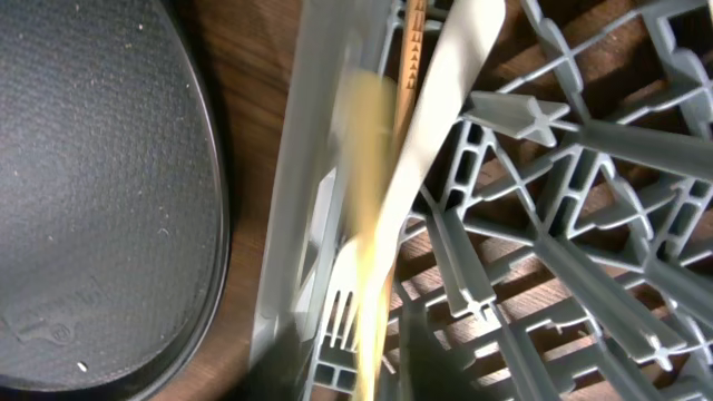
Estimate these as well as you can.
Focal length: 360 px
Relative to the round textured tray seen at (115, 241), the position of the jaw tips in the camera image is lower.
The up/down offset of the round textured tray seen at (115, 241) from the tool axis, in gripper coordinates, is 1.6 in down.
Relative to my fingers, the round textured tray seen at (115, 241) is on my left.
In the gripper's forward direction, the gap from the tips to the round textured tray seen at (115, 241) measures 4.4 in.
